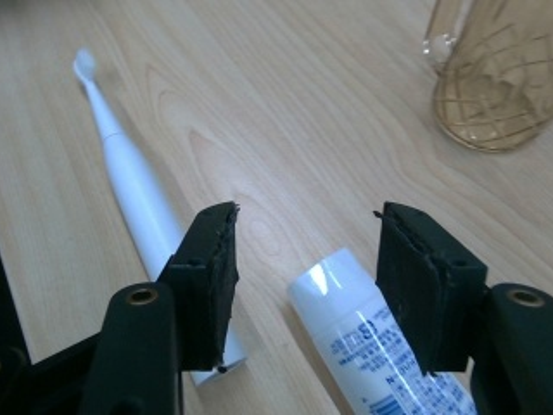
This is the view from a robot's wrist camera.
- I need to know if pixel <429, 263> is closer than 3 centimeters to the camera. (yes/no)
- no
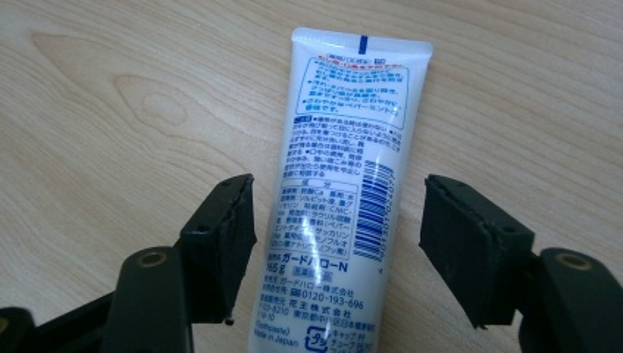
- I need to know if pixel <437, 281> is closer than 20 centimeters to the camera. (yes/no)
- yes
